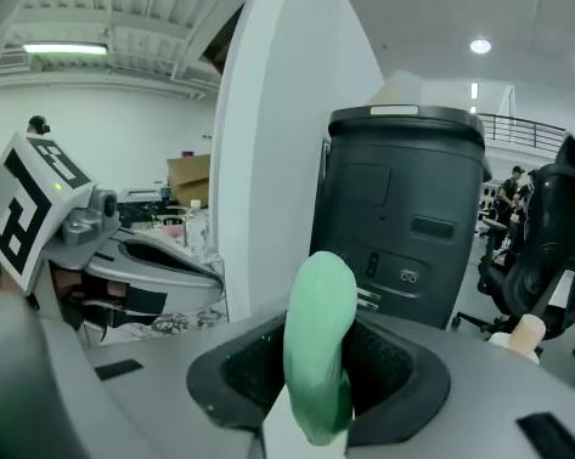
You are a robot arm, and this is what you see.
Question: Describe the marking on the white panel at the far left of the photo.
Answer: Bold black blocky shapes on white

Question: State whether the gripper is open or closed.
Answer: The gripper seems to be closed around a green object, though its jaws are hard to make out clearly.

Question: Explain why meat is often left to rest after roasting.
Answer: Resting helps the meat hold on to its juices, so it stays moister when it is sliced.

Question: How far away from the viewer does the spot at column 320, row 344 sit, in cm?
Answer: 6.9cm

Question: How far is the spot at column 320, row 344 from point column 208, row 94, in cm?
Answer: 434.1cm

Question: Is it point column 461, row 165 or point column 305, row 231 that's farther from the camera?
Answer: Point column 305, row 231

Question: Could you work out the distance between point column 305, row 231 and point column 227, row 294, in cm?
Answer: 35.7cm

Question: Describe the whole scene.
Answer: A rounded green object is in the foreground at the centre, in front of a dark, cup-like recess in a grey surface. Behind it are a large dark bin-like container and a white wall or pillar, with a cluttered table and a cardboard box to the left. On the right there is a black office chair, with people and a railing farther back in a bright indoor space.

